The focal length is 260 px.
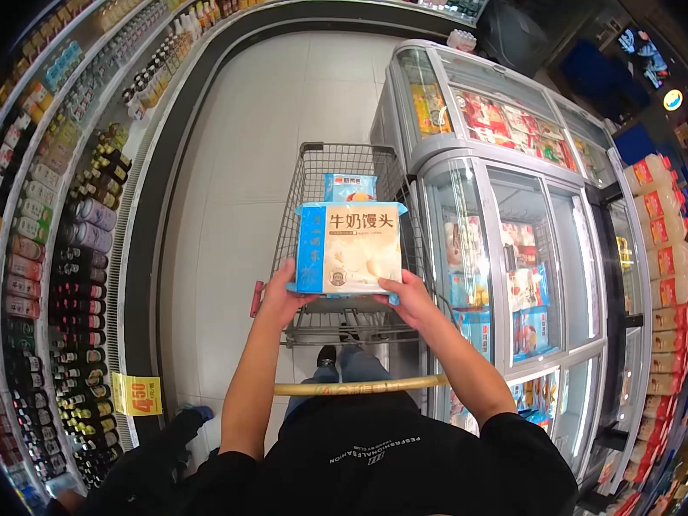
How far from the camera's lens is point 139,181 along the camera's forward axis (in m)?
1.096

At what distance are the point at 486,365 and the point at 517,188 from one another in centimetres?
81.0

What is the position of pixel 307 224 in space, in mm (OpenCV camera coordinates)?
(-80, -73, 572)

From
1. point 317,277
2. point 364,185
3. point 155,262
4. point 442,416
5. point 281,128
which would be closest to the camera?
point 317,277

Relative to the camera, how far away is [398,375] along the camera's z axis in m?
1.207

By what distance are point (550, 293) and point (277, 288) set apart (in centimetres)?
127.6

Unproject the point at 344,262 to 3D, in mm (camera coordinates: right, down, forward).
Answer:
(0, 10, 541)

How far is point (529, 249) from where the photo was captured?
111.6cm

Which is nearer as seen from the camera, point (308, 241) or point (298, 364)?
point (308, 241)

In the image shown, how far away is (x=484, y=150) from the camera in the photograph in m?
0.811

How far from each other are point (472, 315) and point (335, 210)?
691 mm

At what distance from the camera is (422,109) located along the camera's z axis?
1.176 metres

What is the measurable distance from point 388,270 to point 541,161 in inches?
33.67

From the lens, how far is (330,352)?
142.8 cm

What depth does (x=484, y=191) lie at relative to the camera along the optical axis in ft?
2.410

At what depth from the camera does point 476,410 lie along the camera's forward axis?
1.256ft

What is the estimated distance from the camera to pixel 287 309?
1.663 feet

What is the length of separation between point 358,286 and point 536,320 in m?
1.044

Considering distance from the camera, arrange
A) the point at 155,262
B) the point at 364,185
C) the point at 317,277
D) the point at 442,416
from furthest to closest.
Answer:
the point at 155,262 → the point at 364,185 → the point at 442,416 → the point at 317,277

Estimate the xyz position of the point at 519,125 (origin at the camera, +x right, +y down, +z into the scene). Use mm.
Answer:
(1006, -785, 1142)

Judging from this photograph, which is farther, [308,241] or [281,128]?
[281,128]

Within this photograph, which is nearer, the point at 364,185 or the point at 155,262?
the point at 364,185

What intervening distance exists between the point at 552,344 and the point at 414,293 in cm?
106.0
